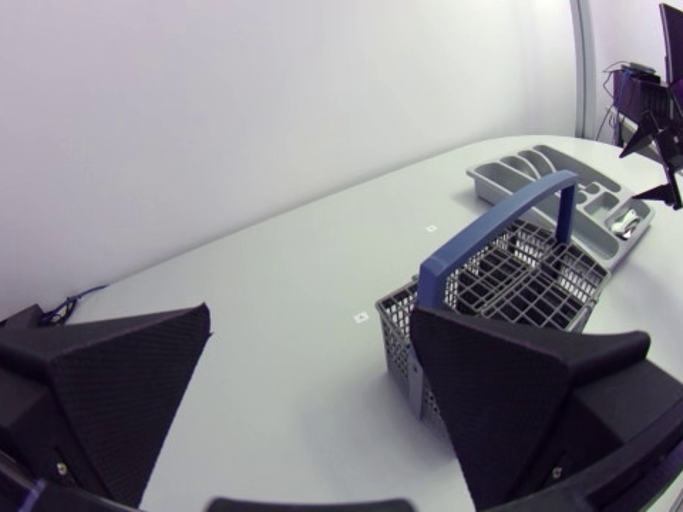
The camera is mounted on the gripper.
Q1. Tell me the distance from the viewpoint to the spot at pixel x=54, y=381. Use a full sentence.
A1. The spot at pixel x=54, y=381 appears at a camera distance of 35 millimeters.

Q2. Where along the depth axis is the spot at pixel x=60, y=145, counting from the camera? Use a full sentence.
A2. The spot at pixel x=60, y=145 appears at a camera distance of 425 millimeters.

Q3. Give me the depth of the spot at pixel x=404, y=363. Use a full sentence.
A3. The camera sees the spot at pixel x=404, y=363 at a depth of 294 millimeters.

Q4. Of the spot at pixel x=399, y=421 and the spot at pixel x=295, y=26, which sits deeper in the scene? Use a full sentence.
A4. Comparing the spot at pixel x=295, y=26 and the spot at pixel x=399, y=421, the more distant object is the spot at pixel x=295, y=26.

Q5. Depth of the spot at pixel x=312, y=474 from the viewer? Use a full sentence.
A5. From the look of it, the spot at pixel x=312, y=474 is 278 millimeters from the camera.

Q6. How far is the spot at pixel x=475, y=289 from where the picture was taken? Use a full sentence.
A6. The distance from the camera to the spot at pixel x=475, y=289 is 290 millimeters.

